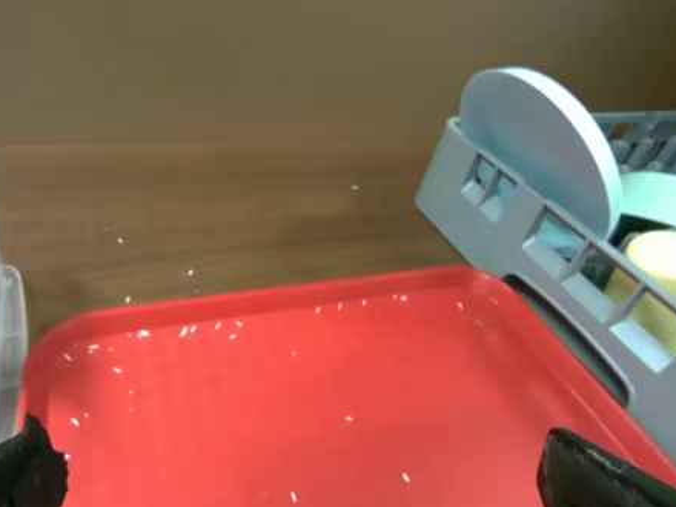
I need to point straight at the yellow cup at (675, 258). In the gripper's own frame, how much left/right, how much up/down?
Right: 279 millimeters, down: 77 millimeters
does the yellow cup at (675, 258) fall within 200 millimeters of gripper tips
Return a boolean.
False
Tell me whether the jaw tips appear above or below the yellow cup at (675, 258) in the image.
Below
